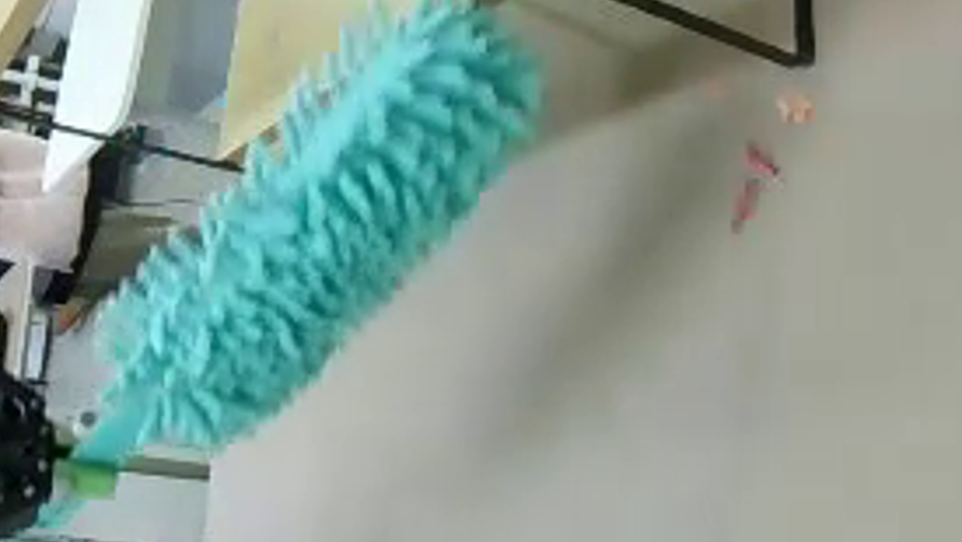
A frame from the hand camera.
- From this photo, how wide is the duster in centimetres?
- 9.6 centimetres
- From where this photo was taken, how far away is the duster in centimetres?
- 58.4 centimetres
